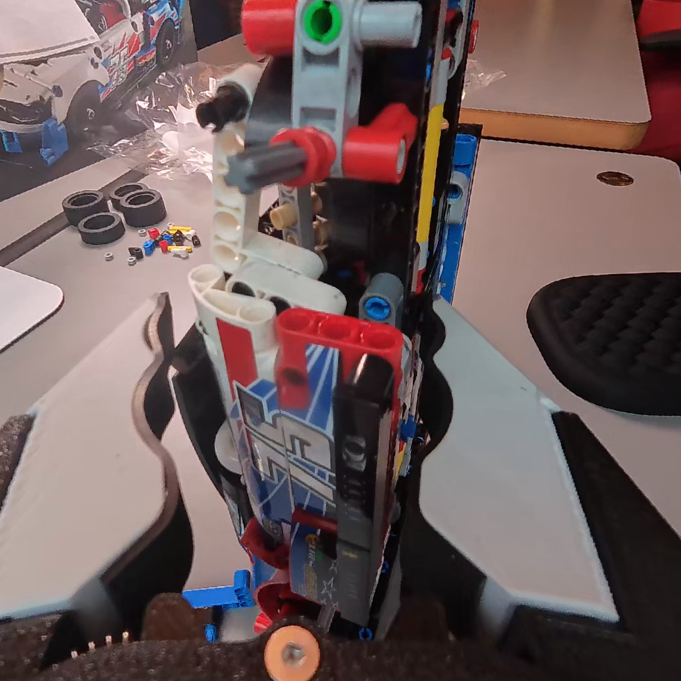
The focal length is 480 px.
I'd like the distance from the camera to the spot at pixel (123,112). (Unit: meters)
Approx. 0.619 meters.
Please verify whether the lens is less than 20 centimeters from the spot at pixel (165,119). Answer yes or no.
No.
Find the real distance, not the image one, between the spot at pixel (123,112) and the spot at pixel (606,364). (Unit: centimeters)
Approx. 63.0 centimeters.
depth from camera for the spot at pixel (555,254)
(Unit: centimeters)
Approx. 44.2 centimeters.
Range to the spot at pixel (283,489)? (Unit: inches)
Approx. 4.7 inches.
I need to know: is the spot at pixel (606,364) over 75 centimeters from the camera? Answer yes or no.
No.
